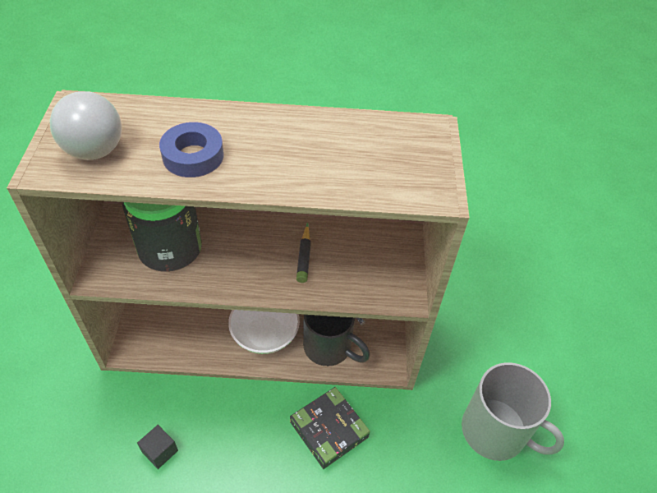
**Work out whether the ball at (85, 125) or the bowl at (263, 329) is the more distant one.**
The bowl, by depth.

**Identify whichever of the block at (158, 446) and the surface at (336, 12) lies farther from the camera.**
Looks like the surface at (336, 12).

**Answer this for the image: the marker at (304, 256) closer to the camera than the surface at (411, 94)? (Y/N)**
Y

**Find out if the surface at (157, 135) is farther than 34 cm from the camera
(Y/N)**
Y

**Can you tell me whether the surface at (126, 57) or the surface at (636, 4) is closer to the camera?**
The surface at (126, 57) is closer to the camera.

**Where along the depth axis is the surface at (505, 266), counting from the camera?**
Somewhere near 104.9 cm.

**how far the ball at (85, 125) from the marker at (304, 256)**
I'd say 30.6 cm.

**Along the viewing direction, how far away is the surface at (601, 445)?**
That's 86.0 cm.

